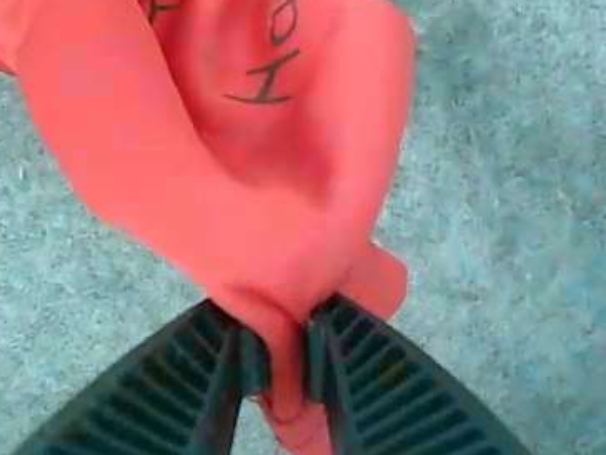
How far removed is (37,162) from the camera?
253mm

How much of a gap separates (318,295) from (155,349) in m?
0.036

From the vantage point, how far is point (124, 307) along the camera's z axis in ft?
0.883

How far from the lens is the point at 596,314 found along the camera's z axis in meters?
0.287

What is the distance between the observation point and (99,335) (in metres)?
0.271

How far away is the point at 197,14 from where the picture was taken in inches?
8.43

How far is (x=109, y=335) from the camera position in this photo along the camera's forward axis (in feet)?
0.890

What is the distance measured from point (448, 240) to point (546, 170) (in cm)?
4.4

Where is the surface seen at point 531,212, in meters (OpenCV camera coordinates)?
(0.085, -0.005, 0.274)

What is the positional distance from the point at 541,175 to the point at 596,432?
0.358ft

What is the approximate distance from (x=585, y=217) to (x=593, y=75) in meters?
0.053

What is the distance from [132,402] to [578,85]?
215mm

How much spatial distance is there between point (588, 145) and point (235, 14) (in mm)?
139

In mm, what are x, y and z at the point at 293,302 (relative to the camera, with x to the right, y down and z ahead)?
(-2, 13, 135)

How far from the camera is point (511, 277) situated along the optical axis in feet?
0.917

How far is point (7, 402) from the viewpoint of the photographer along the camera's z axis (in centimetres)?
27.4

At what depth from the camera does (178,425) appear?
99 millimetres

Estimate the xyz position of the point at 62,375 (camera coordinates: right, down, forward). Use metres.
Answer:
(-0.084, 0.052, 0.274)
